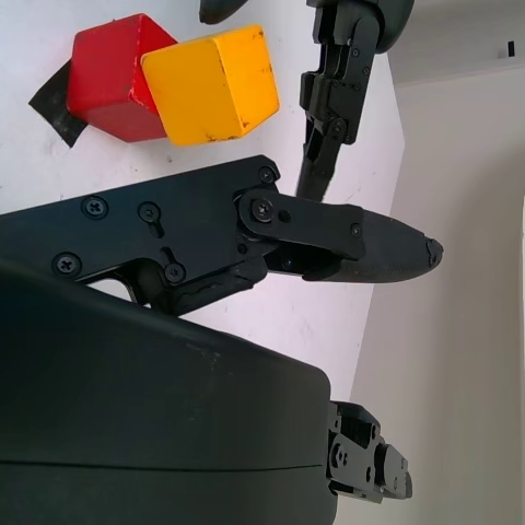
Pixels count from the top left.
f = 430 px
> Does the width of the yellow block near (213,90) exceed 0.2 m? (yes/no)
No.
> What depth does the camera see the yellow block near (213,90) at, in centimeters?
20.8 cm.
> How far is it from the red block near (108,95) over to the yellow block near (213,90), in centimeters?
5.7 cm.
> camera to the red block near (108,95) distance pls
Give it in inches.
8.6 in.
